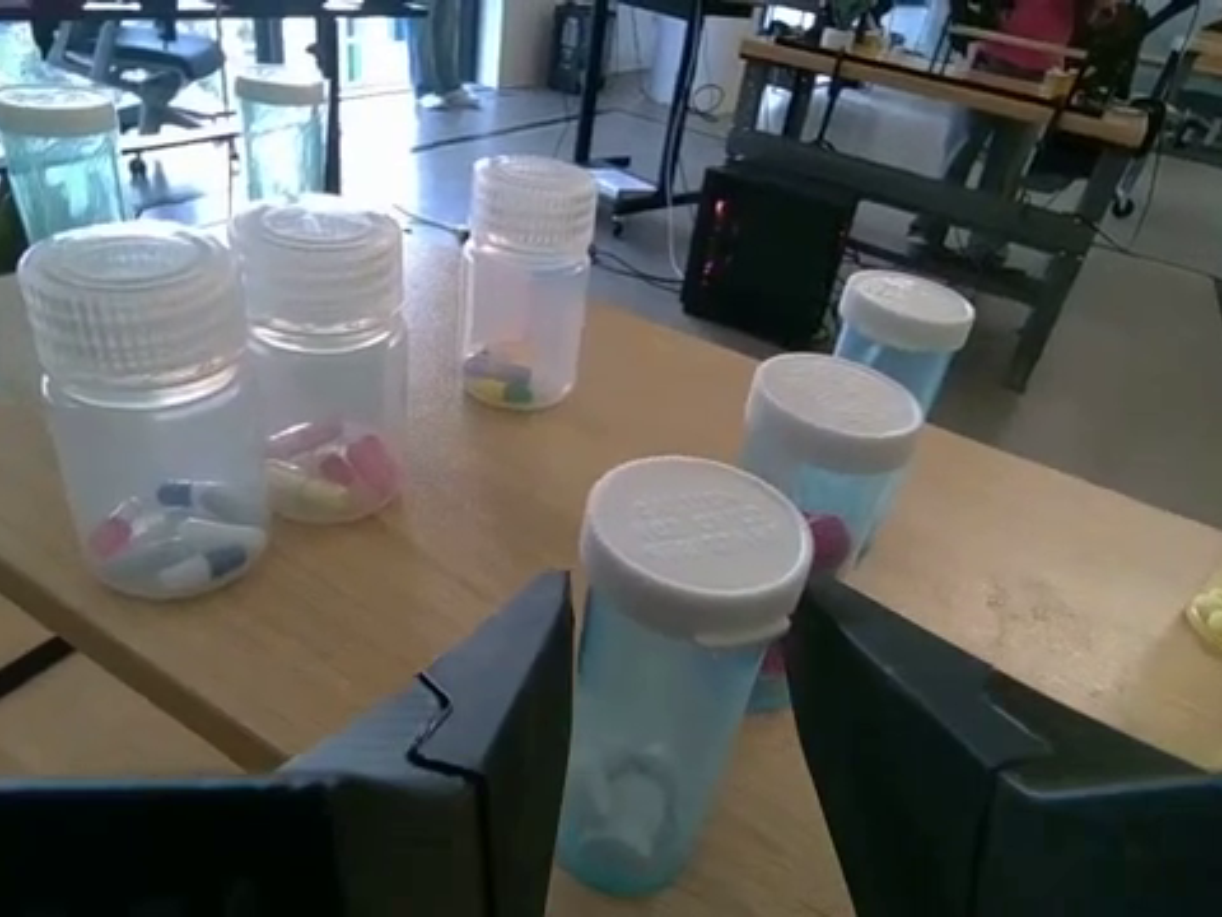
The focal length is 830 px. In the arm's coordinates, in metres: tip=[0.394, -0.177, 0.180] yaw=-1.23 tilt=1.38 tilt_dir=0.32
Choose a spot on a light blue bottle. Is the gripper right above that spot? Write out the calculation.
Light blue bottle: pixel (668, 676)
Where the gripper would land: (691, 600)
Error right in the picture ≈ -0.005 m
Error up in the picture ≈ -0.016 m
Picture right, in the arm's axes = (cos(yaw), sin(yaw)) = (cos(-1.23), sin(-1.23)) = (0.334, -0.942)
Picture up, in the arm's axes = (-sin(yaw), cos(yaw)) = (0.942, 0.334)
Move = error right × picture right + error up × picture up = -0.005 × (0.334, -0.942) + (-0.016) × (0.942, 0.334) = (-0.017, -0.001) m
Goal = tip + move = (0.394, -0.177) + (-0.017, -0.001) = (0.377, -0.178) m
Length of the move = √((-0.017)² + (-0.001)²) = 0.017 m
Lined up (within 0.02 m)? 0.017 < 0.02, so yes
